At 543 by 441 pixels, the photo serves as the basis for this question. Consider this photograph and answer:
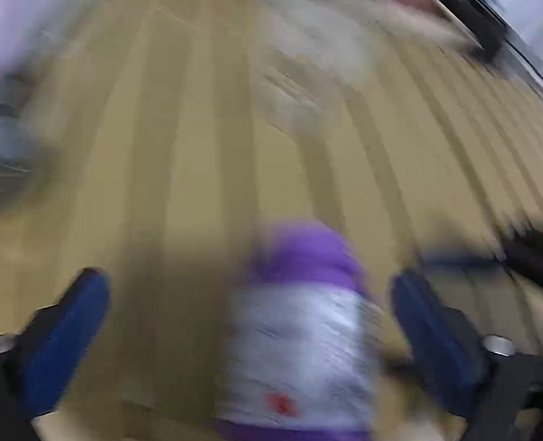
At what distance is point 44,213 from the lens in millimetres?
180

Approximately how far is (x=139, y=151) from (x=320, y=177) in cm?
12.9

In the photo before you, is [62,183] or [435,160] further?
[435,160]

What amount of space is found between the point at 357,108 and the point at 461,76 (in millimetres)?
257

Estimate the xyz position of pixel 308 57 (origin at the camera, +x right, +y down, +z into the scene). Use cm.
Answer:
(4.1, -16.9, 33.9)

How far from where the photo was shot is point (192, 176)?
22.4 centimetres

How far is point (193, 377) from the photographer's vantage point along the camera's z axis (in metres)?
0.16

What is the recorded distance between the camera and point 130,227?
0.636ft

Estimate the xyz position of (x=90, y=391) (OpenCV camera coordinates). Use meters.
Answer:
(-0.086, 0.087, 0.142)

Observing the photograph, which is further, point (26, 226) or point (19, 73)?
point (19, 73)

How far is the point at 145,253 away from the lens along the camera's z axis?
188 mm

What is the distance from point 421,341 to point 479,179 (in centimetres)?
28.9

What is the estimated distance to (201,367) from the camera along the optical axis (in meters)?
0.17

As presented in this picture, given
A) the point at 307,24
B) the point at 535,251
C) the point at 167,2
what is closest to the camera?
the point at 535,251

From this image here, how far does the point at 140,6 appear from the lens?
0.32 meters

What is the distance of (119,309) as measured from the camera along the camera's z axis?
0.17m

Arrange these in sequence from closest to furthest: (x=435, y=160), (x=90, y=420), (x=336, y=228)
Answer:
(x=90, y=420) → (x=336, y=228) → (x=435, y=160)

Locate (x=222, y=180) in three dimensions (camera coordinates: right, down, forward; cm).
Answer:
(-3.2, -2.6, 22.8)

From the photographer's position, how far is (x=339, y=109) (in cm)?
30.3

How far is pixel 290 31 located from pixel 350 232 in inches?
10.21

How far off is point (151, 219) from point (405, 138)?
237 mm

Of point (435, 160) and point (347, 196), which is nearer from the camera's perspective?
point (347, 196)

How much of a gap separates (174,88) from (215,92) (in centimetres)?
3.4
